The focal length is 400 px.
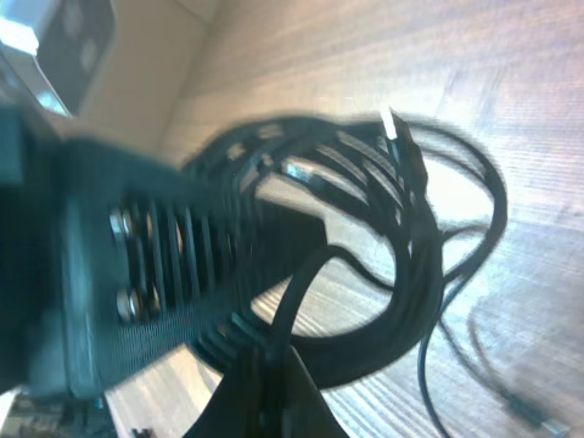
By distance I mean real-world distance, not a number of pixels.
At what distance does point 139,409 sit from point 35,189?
512 millimetres

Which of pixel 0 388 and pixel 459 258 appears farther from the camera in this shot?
pixel 459 258

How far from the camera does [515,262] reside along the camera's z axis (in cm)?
22.7

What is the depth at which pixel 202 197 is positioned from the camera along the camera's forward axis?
0.111m

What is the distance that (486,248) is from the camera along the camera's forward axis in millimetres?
238

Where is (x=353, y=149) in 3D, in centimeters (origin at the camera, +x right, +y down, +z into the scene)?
(2.0, -2.3, 13.3)

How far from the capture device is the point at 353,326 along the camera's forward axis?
29.5 centimetres

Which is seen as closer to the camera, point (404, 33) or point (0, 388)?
point (0, 388)

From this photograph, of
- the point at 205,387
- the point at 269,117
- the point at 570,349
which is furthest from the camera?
the point at 269,117

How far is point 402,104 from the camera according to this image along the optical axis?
33.1 cm

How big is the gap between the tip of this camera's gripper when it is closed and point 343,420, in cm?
21.3

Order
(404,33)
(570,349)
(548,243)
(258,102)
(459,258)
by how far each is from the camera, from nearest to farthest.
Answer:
(570,349) → (548,243) → (459,258) → (404,33) → (258,102)

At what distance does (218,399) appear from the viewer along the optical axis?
64 mm

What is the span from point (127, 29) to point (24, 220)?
2.475 feet

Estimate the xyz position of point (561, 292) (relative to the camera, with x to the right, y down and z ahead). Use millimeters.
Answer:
(137, 37, 207)

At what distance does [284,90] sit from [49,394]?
0.443 m

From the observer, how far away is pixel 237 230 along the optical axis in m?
0.116

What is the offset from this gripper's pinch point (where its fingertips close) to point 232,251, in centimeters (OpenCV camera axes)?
(-1.2, -2.5, 1.9)

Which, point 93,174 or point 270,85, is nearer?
point 93,174

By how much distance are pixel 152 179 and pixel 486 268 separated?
206 mm

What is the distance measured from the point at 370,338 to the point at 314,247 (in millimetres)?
35

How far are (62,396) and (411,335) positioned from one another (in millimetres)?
103

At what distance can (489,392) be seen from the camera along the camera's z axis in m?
0.216

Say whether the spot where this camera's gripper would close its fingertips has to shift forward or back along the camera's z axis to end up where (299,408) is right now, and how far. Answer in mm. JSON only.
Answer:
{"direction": "back", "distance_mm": 32}

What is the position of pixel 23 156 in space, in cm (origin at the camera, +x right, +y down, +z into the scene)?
(-5.6, -1.3, 7.9)

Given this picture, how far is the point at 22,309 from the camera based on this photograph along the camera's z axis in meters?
0.084

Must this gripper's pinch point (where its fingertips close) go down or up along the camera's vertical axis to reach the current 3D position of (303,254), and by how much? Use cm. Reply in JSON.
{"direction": "up", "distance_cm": 2.3}
